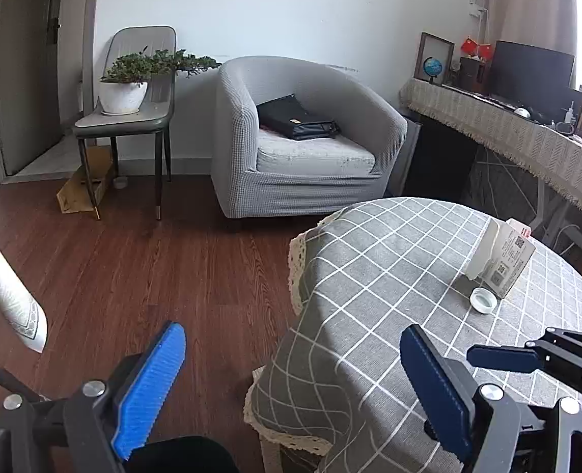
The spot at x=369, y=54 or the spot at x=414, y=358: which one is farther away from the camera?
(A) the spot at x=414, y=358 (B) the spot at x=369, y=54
(B) the spot at x=369, y=54
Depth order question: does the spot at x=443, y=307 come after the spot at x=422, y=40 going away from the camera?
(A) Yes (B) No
(B) No
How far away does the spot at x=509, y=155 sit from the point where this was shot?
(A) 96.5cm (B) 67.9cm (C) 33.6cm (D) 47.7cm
(A) 96.5cm
